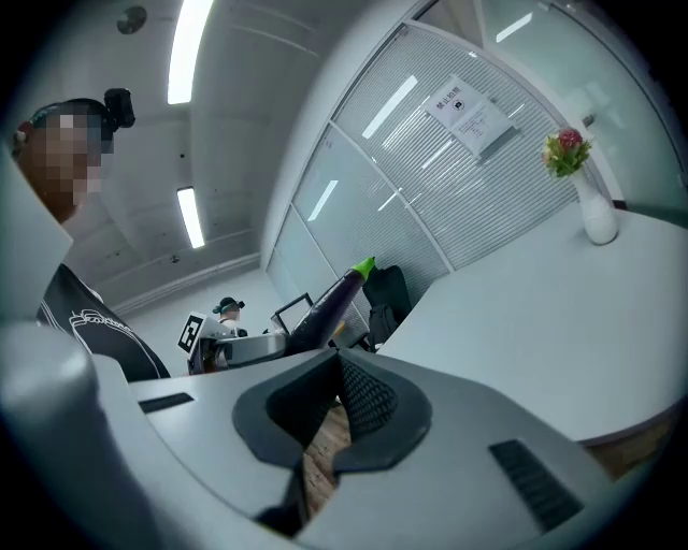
the spot at x=350, y=169 further than 80 centimetres from cam
Return a boolean.

true

I need to know which is nearer the camera, the spot at x=331, y=233 or the spot at x=406, y=192. Tell me briefly.

The spot at x=406, y=192, it seems.

Let me know the depth of the spot at x=445, y=275. Tell me briefly.

106 centimetres.

Determine the distance from the spot at x=355, y=170 to the spot at x=191, y=255. Tell me briefly.

About 398 centimetres, straight-line.

Is the spot at x=309, y=300 less than 270 centimetres from the camera? Return a boolean.

true

Of the two, the spot at x=355, y=170 and the spot at x=191, y=255, which is closest to the camera? Tell me briefly.

The closer one is the spot at x=355, y=170.

distance from the spot at x=331, y=233 to the spot at x=309, y=300? Tell me briefly.

76 centimetres

